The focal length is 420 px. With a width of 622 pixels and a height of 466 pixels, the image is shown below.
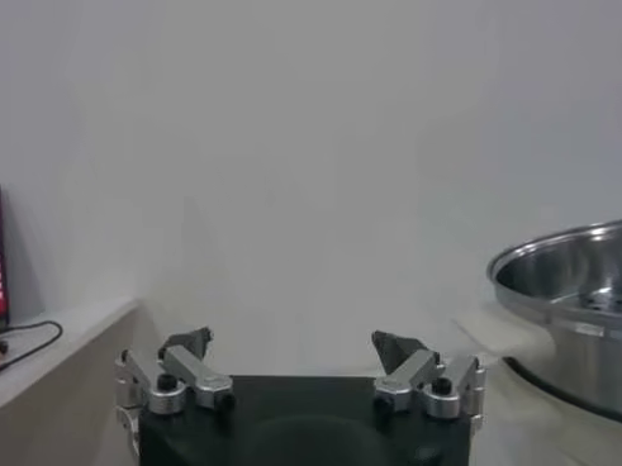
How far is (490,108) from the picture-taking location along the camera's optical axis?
25.67 inches

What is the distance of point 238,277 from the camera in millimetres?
706

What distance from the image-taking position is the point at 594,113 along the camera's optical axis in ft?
2.095

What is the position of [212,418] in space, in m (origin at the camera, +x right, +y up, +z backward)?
(-0.035, -0.064, -0.142)

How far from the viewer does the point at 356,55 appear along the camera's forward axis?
0.657 m

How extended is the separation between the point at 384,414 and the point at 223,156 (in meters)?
0.595

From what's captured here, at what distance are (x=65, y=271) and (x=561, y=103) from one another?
859 mm

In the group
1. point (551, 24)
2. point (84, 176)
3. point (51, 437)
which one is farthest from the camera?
point (51, 437)

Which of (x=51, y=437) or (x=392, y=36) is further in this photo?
(x=51, y=437)

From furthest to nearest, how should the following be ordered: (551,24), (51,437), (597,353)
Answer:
(51,437) > (551,24) > (597,353)

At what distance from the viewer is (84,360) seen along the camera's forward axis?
73.7 centimetres

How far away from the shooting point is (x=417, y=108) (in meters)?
0.660

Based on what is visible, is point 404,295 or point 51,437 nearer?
point 404,295

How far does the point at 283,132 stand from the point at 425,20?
271 mm

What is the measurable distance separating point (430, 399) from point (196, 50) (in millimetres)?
670

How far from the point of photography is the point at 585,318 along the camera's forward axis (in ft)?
0.944

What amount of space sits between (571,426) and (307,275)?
43.6cm

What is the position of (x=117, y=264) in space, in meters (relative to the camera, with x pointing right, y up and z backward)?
(-0.346, -0.055, -0.714)

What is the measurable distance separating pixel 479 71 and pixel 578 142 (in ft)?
0.586

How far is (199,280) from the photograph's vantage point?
2.328 feet

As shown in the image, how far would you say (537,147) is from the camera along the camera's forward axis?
653 millimetres

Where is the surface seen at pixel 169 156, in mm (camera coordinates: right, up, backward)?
(-242, 130, -690)

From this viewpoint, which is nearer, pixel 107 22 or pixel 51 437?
pixel 107 22
